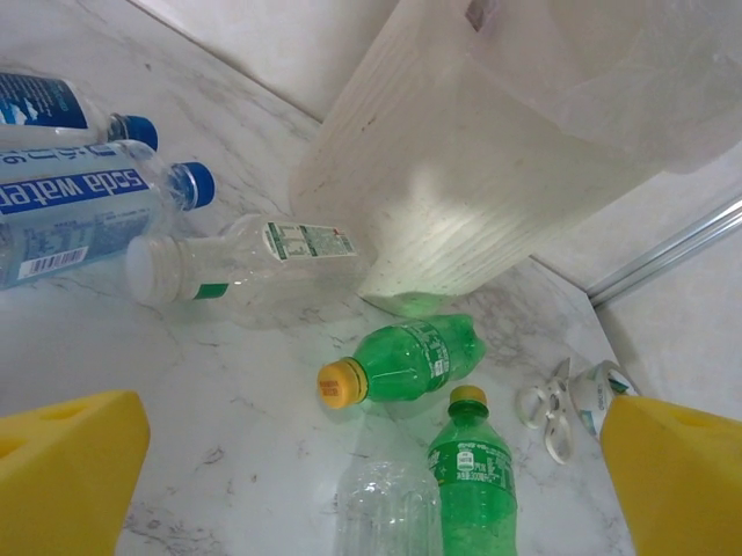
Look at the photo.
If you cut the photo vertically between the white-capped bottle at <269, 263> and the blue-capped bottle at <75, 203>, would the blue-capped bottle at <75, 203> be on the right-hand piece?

no

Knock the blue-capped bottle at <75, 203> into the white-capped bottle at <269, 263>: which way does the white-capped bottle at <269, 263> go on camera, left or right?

right

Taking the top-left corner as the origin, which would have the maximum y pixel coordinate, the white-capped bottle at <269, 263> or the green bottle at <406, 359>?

the green bottle

